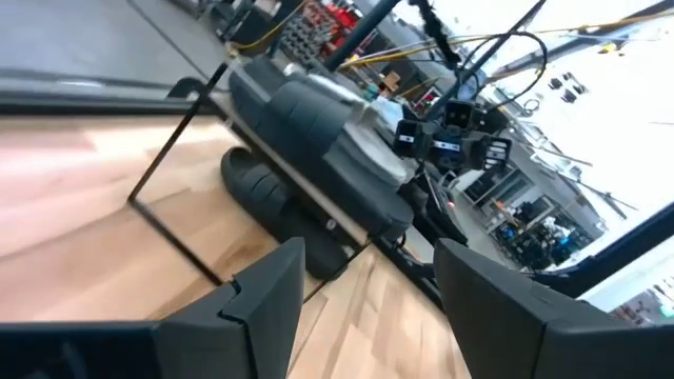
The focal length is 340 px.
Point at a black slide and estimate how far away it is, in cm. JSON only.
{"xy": [258, 191], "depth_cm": 47.1}
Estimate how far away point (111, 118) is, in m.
0.405
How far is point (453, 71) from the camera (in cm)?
112.3
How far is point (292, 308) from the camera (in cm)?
8.6
